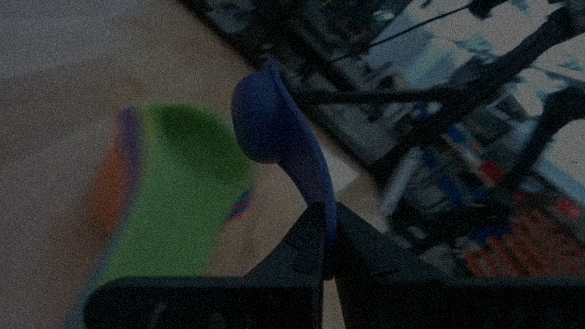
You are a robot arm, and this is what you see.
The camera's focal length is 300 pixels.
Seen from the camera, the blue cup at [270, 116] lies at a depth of 11.9 cm.
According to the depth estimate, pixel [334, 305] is 25.8 cm from the camera.
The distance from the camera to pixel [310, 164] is 11.0 cm.
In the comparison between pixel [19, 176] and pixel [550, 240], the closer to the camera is pixel [19, 176].
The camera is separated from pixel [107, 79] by 24.1 cm.
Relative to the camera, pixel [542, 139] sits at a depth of 61.5 cm.
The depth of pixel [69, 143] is 18.1 cm.
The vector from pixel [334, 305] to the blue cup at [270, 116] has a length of 20.3 cm.
